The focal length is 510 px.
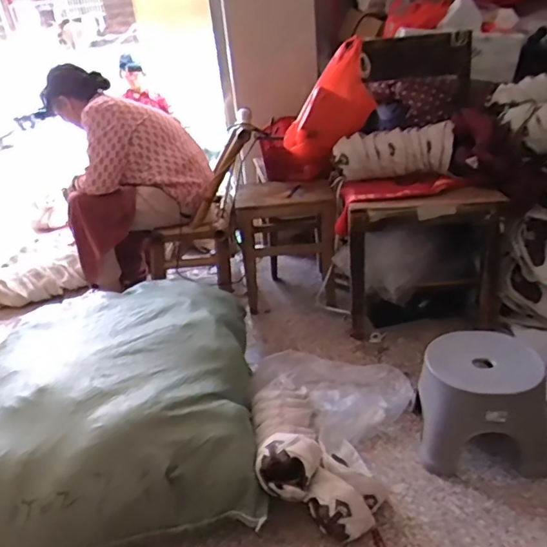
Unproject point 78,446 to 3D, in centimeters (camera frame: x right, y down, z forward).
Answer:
(-36.0, 31.8, 94.5)

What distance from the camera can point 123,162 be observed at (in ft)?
5.958

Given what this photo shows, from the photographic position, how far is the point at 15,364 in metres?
1.190

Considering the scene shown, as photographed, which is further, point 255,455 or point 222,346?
point 222,346

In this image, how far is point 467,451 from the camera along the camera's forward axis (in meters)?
1.172

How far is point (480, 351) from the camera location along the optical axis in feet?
3.830

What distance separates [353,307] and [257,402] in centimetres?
59.7

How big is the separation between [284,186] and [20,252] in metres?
1.247

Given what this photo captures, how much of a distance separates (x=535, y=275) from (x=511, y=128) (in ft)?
2.117

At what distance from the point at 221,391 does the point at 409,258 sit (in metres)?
0.743

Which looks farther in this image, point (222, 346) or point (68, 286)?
point (68, 286)

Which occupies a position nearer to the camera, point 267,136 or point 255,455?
point 255,455

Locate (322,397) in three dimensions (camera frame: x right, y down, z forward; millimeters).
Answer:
(130, 327, 1348)

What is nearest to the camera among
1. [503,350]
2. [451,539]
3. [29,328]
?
[451,539]

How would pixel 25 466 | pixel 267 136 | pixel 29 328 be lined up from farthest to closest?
pixel 267 136 → pixel 29 328 → pixel 25 466

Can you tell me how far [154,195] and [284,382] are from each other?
825 mm

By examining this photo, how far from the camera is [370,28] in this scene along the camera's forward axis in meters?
2.250

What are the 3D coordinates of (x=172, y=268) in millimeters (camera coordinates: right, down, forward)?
(-387, -19, 1967)

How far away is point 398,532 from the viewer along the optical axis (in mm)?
1043

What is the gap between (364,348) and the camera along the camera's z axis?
1603mm

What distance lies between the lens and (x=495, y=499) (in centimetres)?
109.0

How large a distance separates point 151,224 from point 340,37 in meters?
1.259

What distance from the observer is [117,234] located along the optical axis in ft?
5.926
